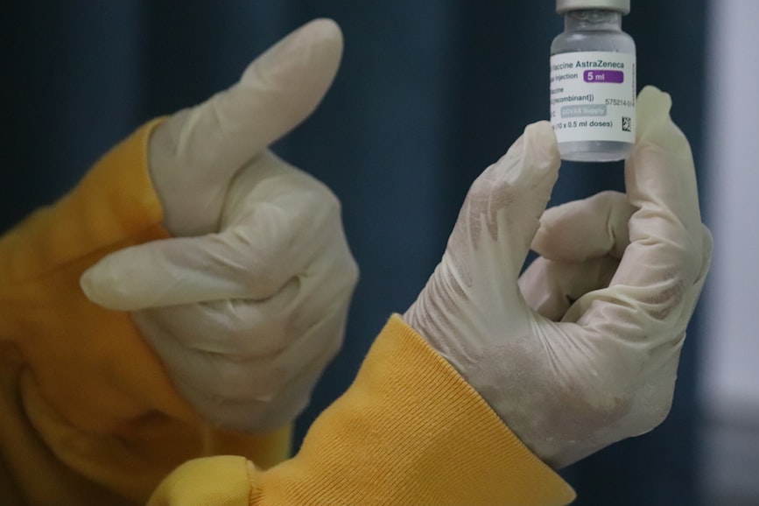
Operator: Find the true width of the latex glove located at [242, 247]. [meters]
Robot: 0.083 m
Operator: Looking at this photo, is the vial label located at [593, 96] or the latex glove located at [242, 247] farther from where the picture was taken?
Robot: the latex glove
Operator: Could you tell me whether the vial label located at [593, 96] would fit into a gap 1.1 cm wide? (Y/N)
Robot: N
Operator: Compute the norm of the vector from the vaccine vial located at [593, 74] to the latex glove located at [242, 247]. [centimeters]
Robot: 13.0 cm
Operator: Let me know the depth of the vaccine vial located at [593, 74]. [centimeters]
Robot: 34.8 cm
